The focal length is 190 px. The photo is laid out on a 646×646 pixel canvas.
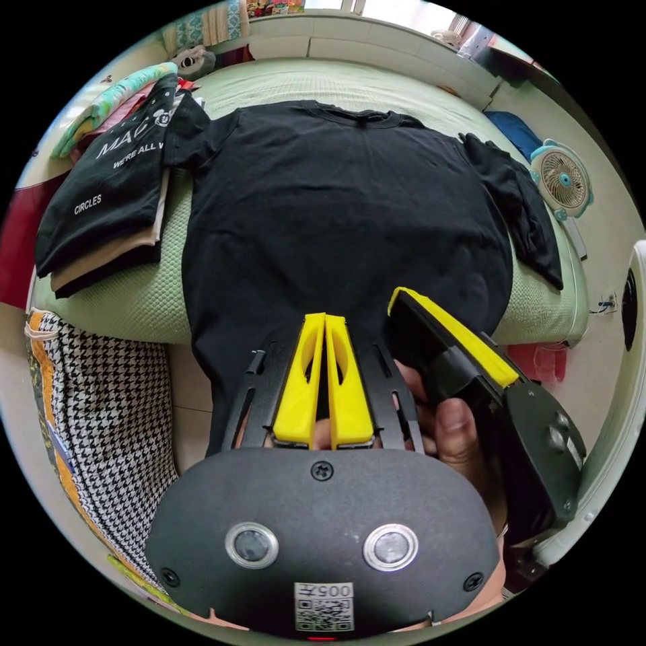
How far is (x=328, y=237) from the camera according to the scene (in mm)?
227

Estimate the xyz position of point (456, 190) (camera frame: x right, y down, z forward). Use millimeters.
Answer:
(251, -269, 254)

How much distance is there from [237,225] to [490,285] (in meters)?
0.400

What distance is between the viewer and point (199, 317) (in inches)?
8.16

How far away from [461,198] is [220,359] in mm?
473

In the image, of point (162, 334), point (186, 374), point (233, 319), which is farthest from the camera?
point (186, 374)

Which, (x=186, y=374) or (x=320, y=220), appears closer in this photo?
(x=320, y=220)

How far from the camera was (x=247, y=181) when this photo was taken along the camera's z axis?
22.8cm

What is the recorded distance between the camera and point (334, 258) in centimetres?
22.6

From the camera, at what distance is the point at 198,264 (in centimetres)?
21.4

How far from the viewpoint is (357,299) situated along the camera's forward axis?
0.731 ft

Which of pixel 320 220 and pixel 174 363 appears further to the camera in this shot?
pixel 174 363

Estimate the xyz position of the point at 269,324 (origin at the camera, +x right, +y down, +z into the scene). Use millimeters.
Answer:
(-68, -4, 213)

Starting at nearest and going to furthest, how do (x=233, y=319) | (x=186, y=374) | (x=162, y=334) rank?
(x=233, y=319) → (x=162, y=334) → (x=186, y=374)

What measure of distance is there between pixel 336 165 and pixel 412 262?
208 millimetres

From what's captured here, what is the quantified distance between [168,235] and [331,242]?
26.6 centimetres

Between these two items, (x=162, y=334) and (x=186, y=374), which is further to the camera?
(x=186, y=374)

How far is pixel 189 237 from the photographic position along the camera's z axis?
21.3 centimetres

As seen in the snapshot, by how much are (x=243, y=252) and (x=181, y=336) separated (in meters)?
0.175

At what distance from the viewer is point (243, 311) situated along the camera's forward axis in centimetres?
21.5

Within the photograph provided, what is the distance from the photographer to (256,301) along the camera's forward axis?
21.8cm

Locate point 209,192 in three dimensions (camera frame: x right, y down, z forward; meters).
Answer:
(-0.190, -0.219, 0.219)

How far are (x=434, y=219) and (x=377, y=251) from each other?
0.123 metres
